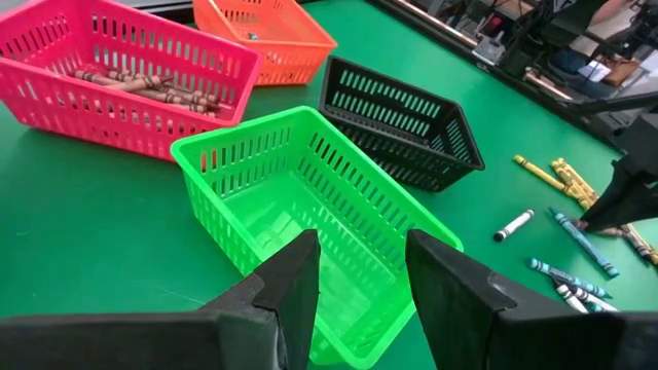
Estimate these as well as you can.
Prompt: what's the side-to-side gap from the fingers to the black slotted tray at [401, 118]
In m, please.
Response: Right: 0.071 m.

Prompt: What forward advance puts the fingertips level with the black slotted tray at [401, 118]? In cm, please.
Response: Around 29.9 cm.

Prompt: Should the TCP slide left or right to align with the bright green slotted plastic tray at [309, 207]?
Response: Left.

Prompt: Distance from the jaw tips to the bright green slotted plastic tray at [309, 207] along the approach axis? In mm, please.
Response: Around 155 mm.

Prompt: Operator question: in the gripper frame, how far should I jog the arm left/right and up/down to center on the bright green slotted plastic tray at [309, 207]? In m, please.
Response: Left: 0.028 m, down: 0.054 m.

